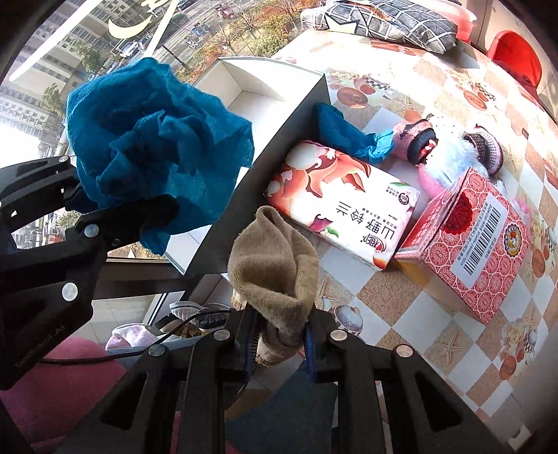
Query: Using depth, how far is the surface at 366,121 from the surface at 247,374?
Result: 332 millimeters.
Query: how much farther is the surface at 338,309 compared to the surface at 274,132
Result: 56 millimeters.
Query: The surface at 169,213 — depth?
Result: 95 millimeters.
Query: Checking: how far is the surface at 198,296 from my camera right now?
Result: 885 millimeters.
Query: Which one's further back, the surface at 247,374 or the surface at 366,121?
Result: The surface at 366,121.
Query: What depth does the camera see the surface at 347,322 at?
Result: 249 millimeters.
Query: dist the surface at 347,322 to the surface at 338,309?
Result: 20 millimeters.
